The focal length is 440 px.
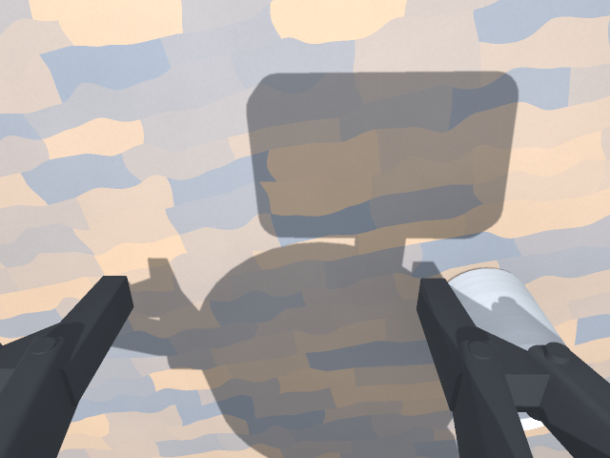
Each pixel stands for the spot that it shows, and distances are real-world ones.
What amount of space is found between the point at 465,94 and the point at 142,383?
149mm

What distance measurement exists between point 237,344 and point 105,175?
0.072m

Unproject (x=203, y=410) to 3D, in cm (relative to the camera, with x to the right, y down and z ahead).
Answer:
(-4.0, 7.1, 17.3)

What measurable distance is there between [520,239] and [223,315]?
0.321ft

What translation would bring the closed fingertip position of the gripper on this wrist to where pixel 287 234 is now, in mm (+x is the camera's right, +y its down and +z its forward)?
(3, -15, 18)

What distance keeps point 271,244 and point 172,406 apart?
85 millimetres

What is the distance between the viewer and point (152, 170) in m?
0.127

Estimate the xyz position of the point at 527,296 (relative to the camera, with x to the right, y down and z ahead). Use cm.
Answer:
(6.4, 1.9, 12.6)

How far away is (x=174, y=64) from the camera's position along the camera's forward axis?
113mm

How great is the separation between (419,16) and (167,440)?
0.587ft

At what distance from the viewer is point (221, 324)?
153 mm

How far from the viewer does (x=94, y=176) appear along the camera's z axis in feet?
0.423

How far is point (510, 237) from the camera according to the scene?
13.2cm

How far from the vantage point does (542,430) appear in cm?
16.9

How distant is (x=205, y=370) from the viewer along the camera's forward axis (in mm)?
163

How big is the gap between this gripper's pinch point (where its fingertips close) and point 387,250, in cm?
4.0

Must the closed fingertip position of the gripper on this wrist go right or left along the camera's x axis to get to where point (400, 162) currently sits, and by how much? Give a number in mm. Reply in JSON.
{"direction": "right", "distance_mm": 35}

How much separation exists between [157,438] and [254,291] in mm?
87

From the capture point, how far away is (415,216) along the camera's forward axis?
13.0cm

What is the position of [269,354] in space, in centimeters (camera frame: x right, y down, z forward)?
(-1.3, 4.5, 15.8)

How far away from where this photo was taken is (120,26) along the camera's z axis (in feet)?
0.360
